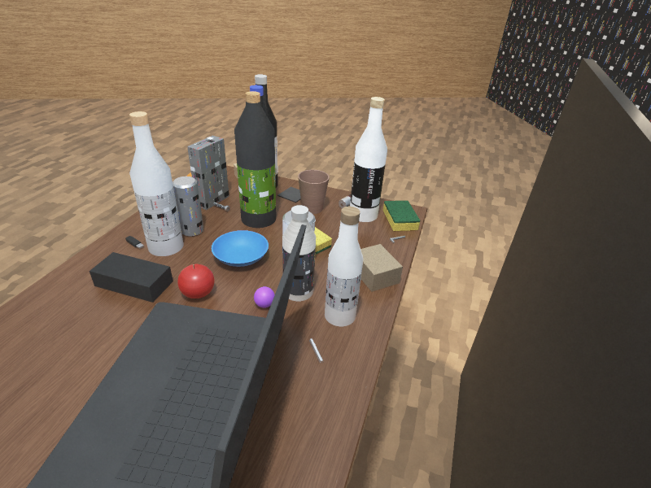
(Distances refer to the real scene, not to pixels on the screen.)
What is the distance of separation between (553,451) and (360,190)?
665mm

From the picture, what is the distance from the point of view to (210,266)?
89.1 cm

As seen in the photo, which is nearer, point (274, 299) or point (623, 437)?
point (623, 437)

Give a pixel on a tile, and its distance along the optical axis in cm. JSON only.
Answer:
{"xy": [290, 194], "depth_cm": 115.8}

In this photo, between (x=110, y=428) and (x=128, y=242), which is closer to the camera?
(x=110, y=428)

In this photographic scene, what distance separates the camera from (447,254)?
2047 mm

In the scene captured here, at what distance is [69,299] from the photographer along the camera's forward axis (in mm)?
789

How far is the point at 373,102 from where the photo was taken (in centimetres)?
91.9

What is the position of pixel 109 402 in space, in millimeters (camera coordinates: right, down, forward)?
(-316, 232, 608)

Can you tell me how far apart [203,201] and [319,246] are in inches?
13.57

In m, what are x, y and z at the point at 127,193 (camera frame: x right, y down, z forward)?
(-1.131, -0.290, 2.372)

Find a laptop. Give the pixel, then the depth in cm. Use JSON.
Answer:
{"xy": [173, 400], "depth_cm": 61.4}

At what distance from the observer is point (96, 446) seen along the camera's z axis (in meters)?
0.555

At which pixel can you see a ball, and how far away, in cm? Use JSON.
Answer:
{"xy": [264, 297], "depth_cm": 77.4}

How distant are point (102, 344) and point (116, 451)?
0.215 meters

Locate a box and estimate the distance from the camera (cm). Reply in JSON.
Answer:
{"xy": [379, 267], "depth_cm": 84.3}

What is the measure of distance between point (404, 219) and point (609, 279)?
0.575 m

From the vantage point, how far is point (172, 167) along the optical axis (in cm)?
267.0

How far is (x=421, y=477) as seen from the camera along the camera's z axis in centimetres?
117.3

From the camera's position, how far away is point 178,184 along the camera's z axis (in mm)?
903

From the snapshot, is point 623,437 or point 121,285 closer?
point 623,437
